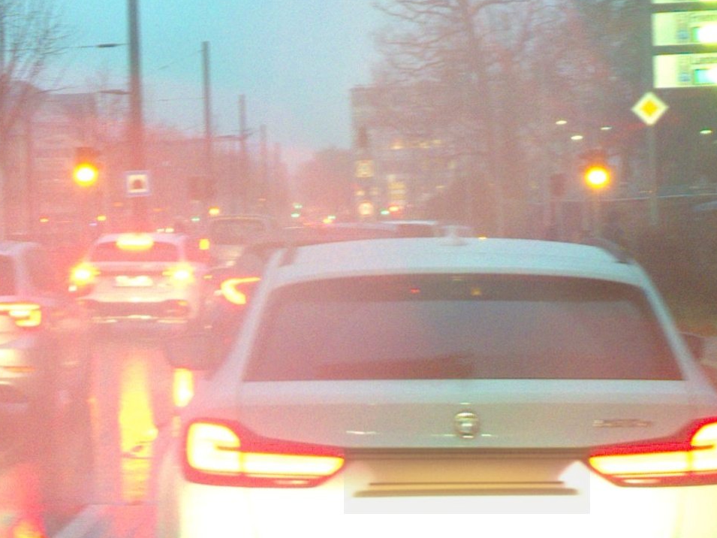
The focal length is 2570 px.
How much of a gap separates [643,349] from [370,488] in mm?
856

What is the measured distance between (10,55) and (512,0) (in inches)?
453

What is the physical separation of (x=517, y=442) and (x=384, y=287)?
649 millimetres

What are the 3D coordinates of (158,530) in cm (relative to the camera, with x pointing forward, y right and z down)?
(719, -56, 72)

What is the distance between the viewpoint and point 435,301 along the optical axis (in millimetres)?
7211

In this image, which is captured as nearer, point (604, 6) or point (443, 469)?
point (443, 469)

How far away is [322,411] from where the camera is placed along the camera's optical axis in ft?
23.6

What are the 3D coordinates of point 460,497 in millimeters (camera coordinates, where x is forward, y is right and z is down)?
(7133, 283, 627)

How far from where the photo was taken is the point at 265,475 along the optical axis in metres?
7.18

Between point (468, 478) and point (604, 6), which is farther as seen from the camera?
point (604, 6)

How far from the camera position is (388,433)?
7.14 meters

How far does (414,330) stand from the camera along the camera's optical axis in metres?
7.20

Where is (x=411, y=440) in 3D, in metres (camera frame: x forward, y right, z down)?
(7.15, 0.15, 0.47)

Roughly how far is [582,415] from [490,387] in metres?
0.27

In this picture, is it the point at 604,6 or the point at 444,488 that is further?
the point at 604,6

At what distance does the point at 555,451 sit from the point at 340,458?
1.95 feet

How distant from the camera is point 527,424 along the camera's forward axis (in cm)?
715

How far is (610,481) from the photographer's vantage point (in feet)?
23.4

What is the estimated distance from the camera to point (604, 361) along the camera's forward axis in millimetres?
7216

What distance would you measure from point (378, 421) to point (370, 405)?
51 millimetres

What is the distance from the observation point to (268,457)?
7197mm
